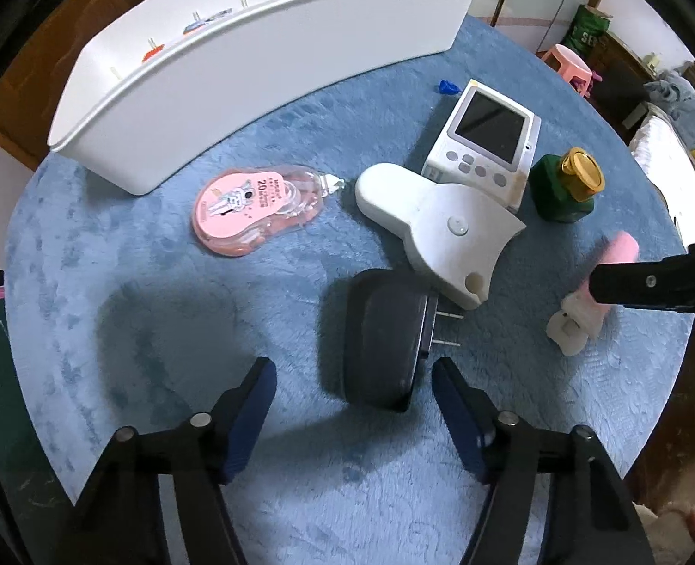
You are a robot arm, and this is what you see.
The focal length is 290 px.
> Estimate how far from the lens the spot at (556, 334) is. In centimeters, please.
about 12.0 cm
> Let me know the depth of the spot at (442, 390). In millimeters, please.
about 98 mm
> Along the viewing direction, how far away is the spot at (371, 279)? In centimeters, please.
about 11.3 cm
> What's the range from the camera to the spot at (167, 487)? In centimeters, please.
about 11.0 cm
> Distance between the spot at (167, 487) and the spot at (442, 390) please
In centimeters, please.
about 16.5 cm
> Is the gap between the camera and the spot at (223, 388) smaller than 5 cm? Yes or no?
no
